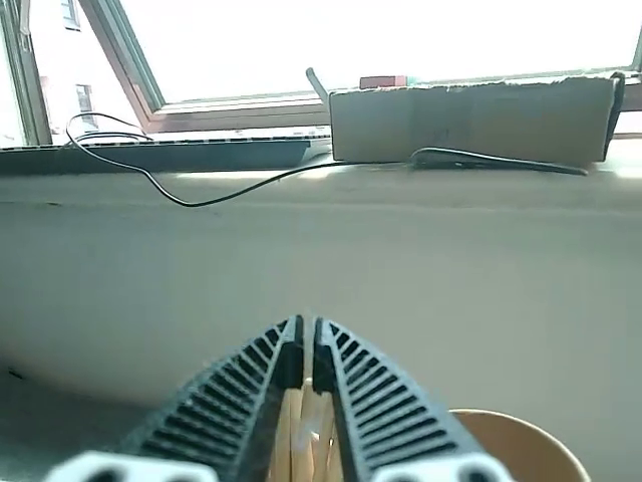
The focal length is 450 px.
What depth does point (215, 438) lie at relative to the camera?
8.2 cm

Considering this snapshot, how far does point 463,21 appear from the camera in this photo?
0.618 m

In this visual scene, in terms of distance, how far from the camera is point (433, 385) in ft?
1.281

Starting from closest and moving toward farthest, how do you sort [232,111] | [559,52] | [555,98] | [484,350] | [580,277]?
1. [555,98]
2. [580,277]
3. [484,350]
4. [559,52]
5. [232,111]

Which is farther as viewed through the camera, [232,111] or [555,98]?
[232,111]

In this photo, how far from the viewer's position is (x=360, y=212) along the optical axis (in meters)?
0.348

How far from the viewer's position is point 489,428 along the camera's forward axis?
189mm

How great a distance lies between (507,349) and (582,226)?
0.374 feet

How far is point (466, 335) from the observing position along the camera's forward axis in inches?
14.38

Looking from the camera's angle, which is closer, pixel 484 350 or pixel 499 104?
pixel 499 104

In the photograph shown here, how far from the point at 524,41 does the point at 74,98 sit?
0.659 meters

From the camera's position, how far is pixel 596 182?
27.5cm

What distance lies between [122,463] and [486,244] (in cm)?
30.1

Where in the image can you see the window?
(401, 39)

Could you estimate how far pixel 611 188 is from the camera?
0.275m

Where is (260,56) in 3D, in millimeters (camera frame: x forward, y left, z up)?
(718, 115, 292)

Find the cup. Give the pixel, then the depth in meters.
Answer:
(522,442), 0.180 meters

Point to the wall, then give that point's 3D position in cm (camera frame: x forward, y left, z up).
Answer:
[450,280], at (35.4, -9.2, -3.1)

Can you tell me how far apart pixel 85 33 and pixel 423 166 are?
64.7 centimetres

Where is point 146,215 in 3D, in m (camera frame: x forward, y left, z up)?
(0.432, 0.177, 0.025)
